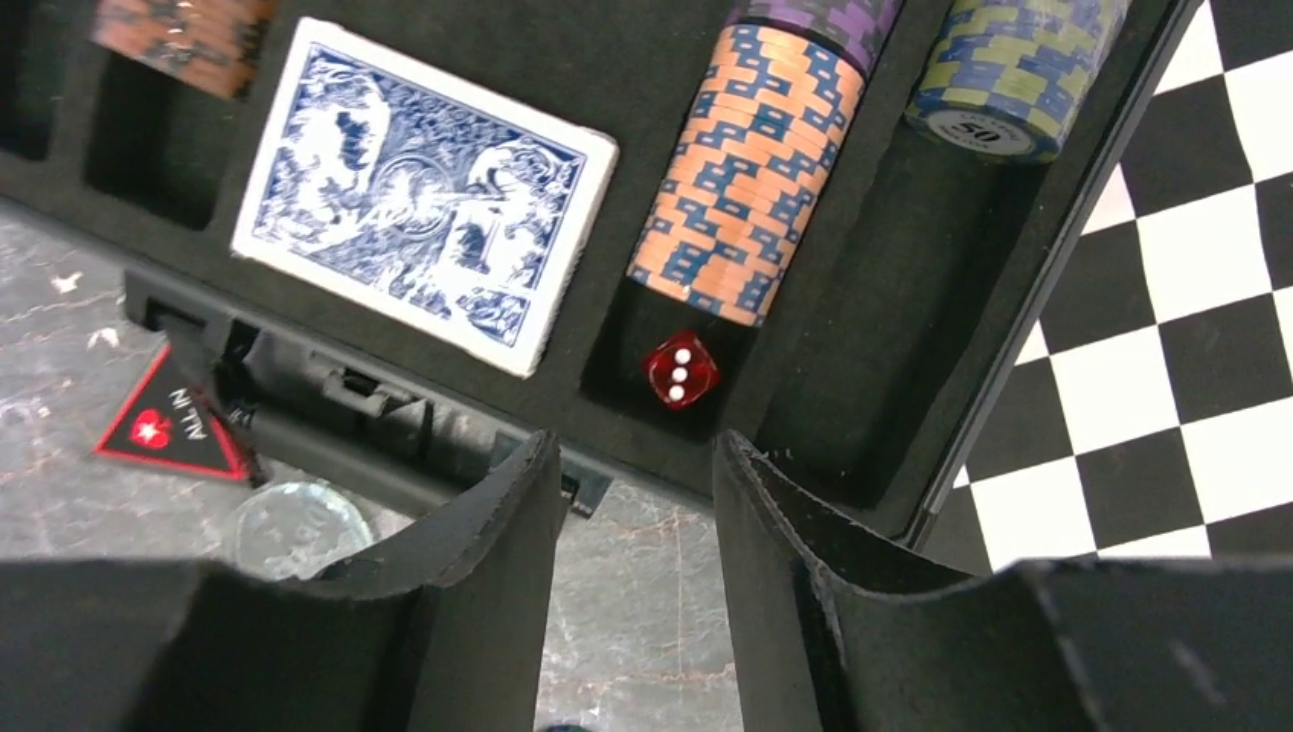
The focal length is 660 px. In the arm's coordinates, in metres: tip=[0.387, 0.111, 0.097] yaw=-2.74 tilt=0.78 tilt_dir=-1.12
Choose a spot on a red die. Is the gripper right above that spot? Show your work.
Red die: pixel (680, 366)
Where the gripper would land: (644, 413)
Error right in the picture: about 0.010 m
Error up in the picture: about 0.013 m
Picture right, in the arm's axes = (cos(yaw), sin(yaw)) = (cos(-2.74), sin(-2.74)) = (-0.920, -0.391)
Picture up, in the arm's axes = (-sin(yaw), cos(yaw)) = (0.391, -0.920)
Move = error right * picture right + error up * picture up = 0.010 * (-0.920, -0.391) + 0.013 * (0.391, -0.920) = (-0.004, -0.016) m
Target = tip + move = (0.387, 0.111) + (-0.004, -0.016) = (0.383, 0.095) m
Distance to move = sqrt((-0.004)^2 + (-0.016)^2) = 0.016 m
Lined up (within 0.02 m)? 0.016 < 0.02, so yes
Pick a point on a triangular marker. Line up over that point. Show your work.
Triangular marker: pixel (163, 435)
Where the gripper would land: (644, 413)
Error right in the picture: about -0.182 m
Error up in the picture: about -0.018 m
Picture right, in the arm's axes = (cos(yaw), sin(yaw)) = (cos(-2.74), sin(-2.74)) = (-0.920, -0.391)
Picture up, in the arm's axes = (-sin(yaw), cos(yaw)) = (0.391, -0.920)
Move = error right * picture right + error up * picture up = -0.182 * (-0.920, -0.391) + (-0.018) * (0.391, -0.920) = (0.160, 0.088) m
Target = tip + move = (0.387, 0.111) + (0.160, 0.088) = (0.547, 0.199) m
Distance to move = sqrt(0.160^2 + 0.088^2) = 0.183 m
Lined up already (within 0.02 m)? 0.183 >= 0.02, so no
